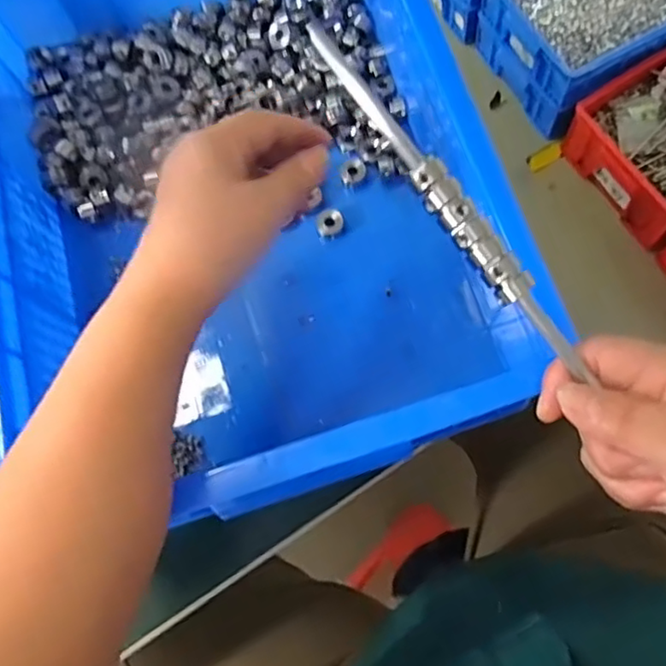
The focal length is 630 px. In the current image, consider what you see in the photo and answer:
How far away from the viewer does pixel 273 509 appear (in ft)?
1.333

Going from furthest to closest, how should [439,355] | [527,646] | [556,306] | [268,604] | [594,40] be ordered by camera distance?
1. [594,40]
2. [268,604]
3. [439,355]
4. [556,306]
5. [527,646]

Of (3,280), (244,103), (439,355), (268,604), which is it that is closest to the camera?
(3,280)

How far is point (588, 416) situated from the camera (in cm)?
27.4

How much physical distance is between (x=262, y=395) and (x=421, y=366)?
0.109m

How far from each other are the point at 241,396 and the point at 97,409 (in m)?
0.161

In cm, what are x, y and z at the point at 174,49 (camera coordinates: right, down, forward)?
(-11.9, -21.8, 49.2)

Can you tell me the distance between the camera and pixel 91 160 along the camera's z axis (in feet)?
1.577

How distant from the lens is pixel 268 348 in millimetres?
438

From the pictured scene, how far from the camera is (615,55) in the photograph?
122.4 cm

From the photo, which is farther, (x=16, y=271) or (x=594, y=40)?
(x=594, y=40)

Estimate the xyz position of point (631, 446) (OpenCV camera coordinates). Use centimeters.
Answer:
(13.3, 5.0, 27.1)

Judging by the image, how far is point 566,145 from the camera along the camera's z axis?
1301 millimetres

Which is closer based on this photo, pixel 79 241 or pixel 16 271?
pixel 16 271

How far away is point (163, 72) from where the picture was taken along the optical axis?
490 millimetres

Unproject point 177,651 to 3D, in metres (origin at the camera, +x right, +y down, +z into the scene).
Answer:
(-0.139, 0.289, 0.605)

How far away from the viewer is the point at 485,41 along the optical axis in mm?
1372

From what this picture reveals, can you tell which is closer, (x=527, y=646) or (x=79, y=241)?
(x=527, y=646)

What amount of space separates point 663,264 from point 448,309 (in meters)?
0.993

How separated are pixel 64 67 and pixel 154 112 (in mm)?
90

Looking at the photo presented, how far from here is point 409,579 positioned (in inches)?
26.06

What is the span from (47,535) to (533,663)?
0.191 m

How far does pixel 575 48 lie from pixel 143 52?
1.029 metres
